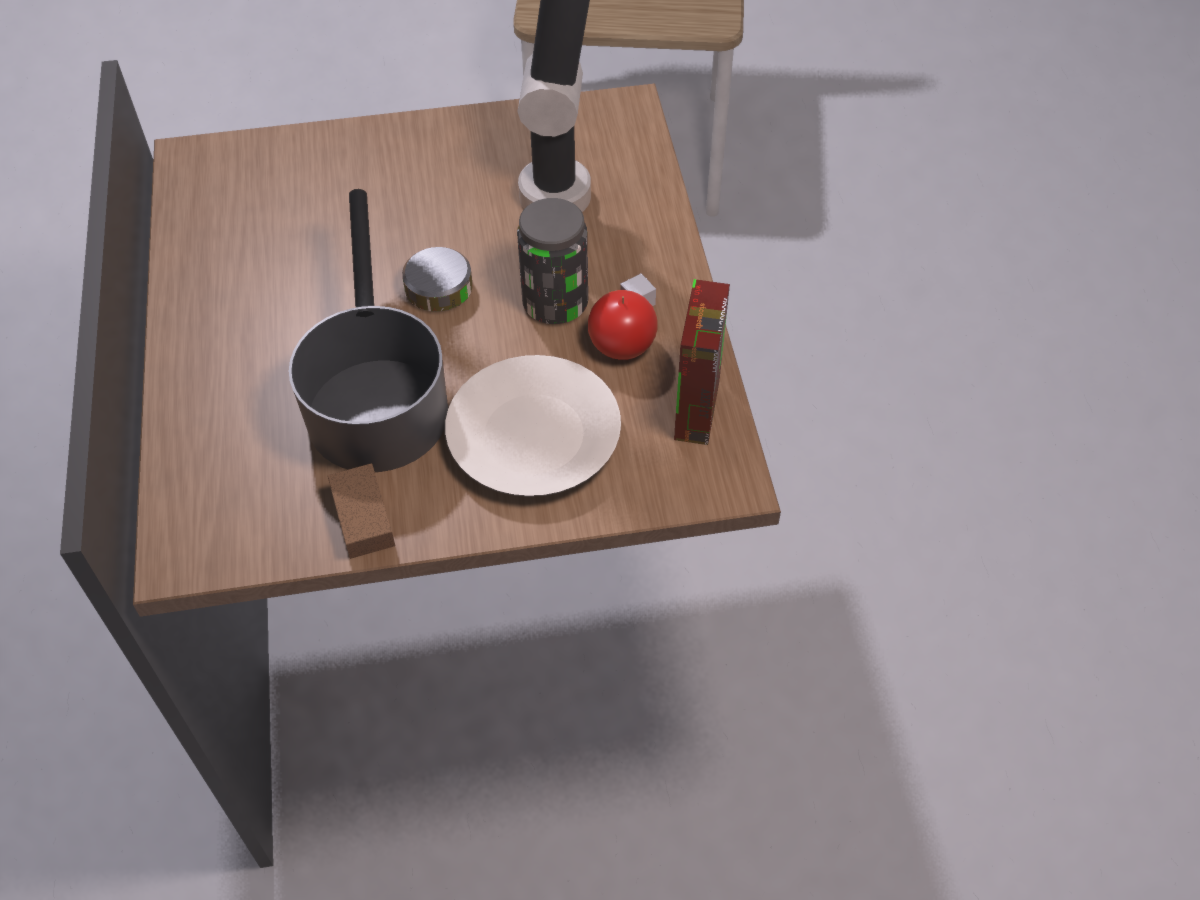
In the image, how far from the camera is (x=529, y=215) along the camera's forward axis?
1546mm

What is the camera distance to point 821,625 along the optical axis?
2288 mm

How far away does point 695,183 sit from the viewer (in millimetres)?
2934

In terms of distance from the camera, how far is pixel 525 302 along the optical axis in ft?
5.336

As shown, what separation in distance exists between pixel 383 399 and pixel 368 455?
107 mm

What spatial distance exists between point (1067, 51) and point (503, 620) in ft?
6.601

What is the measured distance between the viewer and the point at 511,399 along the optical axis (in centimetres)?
156.2

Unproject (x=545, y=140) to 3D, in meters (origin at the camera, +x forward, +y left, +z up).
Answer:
(1.652, 0.068, 0.385)

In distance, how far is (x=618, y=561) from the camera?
2.365 meters

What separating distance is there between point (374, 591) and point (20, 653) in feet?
1.979

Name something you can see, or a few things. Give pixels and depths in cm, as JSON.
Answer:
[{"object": "box", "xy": [361, 511], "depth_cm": 144.0}]

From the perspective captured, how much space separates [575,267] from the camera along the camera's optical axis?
5.126 ft

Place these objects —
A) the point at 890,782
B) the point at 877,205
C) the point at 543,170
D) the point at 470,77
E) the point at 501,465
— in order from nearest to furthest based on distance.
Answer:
1. the point at 501,465
2. the point at 543,170
3. the point at 890,782
4. the point at 877,205
5. the point at 470,77

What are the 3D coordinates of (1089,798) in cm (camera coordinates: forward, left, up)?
(210.5, -77.5, -55.2)

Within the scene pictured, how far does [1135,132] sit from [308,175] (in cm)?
205.9

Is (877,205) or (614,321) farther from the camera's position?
(877,205)

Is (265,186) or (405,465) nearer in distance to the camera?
(405,465)

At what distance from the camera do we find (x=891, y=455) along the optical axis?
249.9 cm
